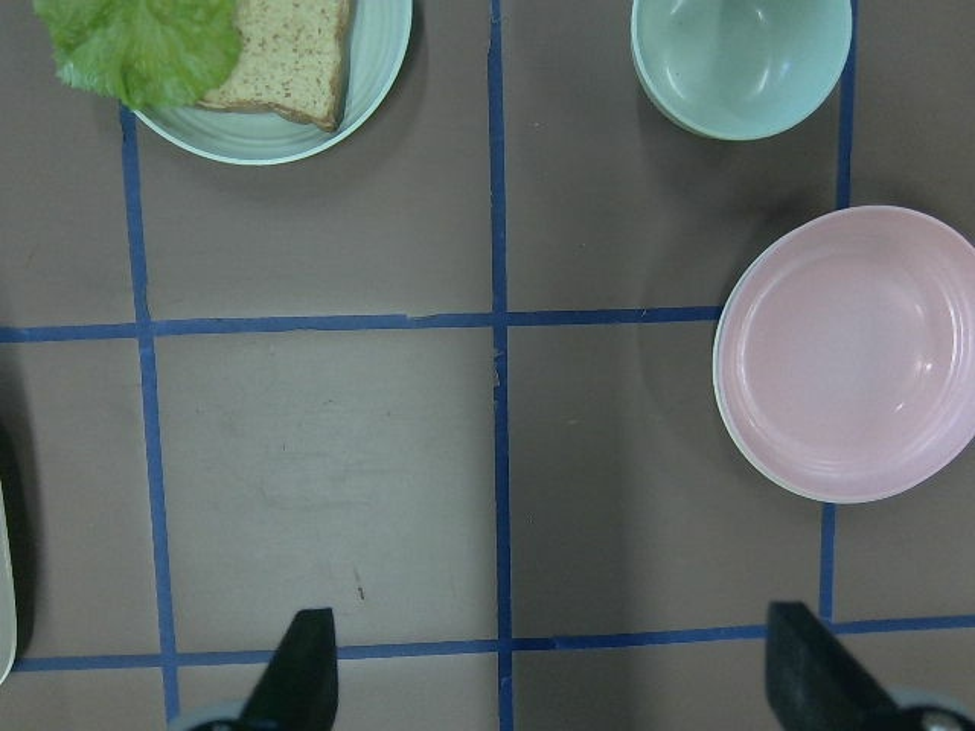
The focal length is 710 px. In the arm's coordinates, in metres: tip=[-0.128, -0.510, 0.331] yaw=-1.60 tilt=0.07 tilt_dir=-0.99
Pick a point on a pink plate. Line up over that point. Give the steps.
Pink plate: at (844, 343)
Going straight down, the gripper lands at: (484, 415)
Offset right in the picture ≈ 0.255 m
Offset up in the picture ≈ 0.045 m
Picture right, in the arm's axes = (cos(yaw), sin(yaw)) = (cos(-1.60), sin(-1.60)) = (-0.029, -1.000)
Picture up, in the arm's axes = (-sin(yaw), cos(yaw)) = (1.000, -0.029)
Move = offset right × picture right + offset up × picture up = 0.255 × (-0.029, -1.000) + 0.045 × (1.000, -0.029) = (0.038, -0.256) m
New position = tip + move = (-0.128, -0.510) + (0.038, -0.256) = (-0.090, -0.766) m
Distance to move = √(0.038² + (-0.256)²) = 0.259 m
Lined up already (within 0.02 m)? 0.259 ≥ 0.02, so no
